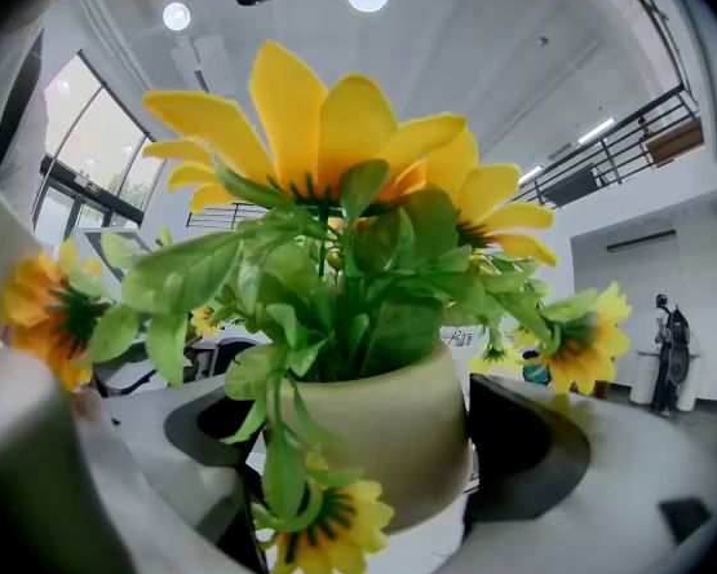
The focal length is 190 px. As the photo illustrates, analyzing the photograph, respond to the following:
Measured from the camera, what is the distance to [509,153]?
3483mm

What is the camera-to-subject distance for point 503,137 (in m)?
3.181

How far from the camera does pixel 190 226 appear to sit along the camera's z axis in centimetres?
444.9

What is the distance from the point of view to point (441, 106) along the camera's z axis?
9.730ft

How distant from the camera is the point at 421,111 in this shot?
3175mm

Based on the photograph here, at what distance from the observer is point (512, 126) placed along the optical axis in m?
2.826

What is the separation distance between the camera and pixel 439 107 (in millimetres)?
2998

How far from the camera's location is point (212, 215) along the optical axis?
440.4 centimetres
